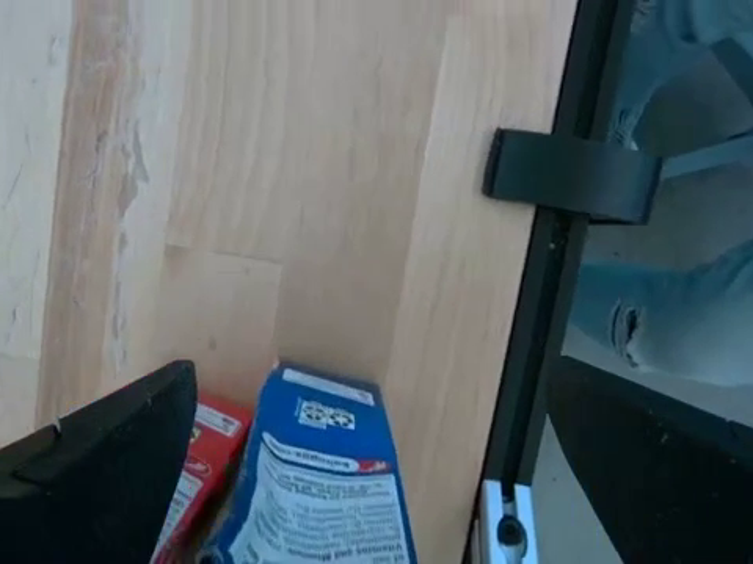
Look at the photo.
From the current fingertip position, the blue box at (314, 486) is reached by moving 1 cm left, 3 cm down and 0 cm forward.
